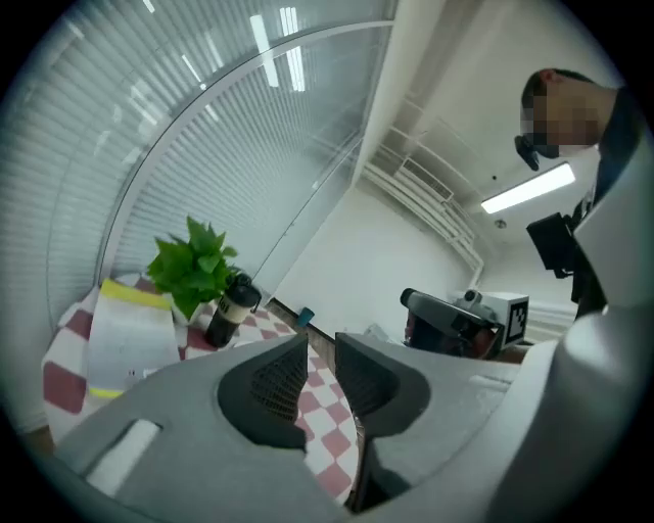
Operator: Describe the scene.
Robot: A gripper with dark jaws reaches toward a table covered with a checkered cloth, in a room with white walls and large glass panels with blinds. A leafy plant, a dark bottle-like container and a pale sheet with yellow edges sit on the table. A person in dark clothing is on the right, near some equipment.
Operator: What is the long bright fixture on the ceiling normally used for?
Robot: It is used to light the room.
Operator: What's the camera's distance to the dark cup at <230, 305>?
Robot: Roughly 12.8 in from the viewpoint.
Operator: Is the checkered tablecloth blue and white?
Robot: No, it's red and white.
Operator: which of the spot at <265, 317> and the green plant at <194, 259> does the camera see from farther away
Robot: The spot at <265, 317> is further.
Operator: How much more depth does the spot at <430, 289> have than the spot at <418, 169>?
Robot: The gap is 32.6 in.
